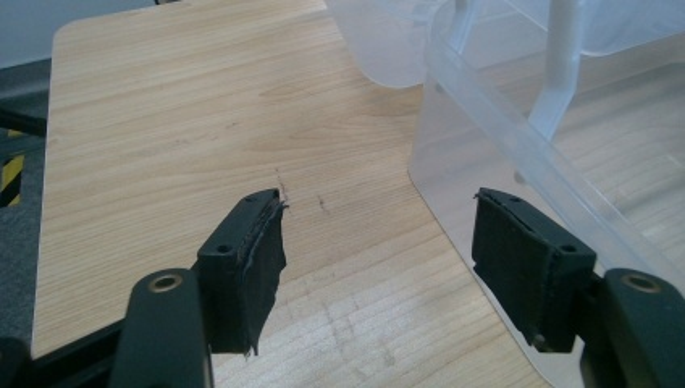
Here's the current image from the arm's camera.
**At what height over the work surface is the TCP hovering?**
3.8 inches.

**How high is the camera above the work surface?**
7.7 inches.

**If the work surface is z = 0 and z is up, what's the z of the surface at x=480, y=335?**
0.0 inches.

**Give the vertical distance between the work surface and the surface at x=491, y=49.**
3.8 inches.

